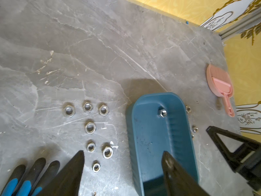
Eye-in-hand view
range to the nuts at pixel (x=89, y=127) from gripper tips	18.2 centimeters.
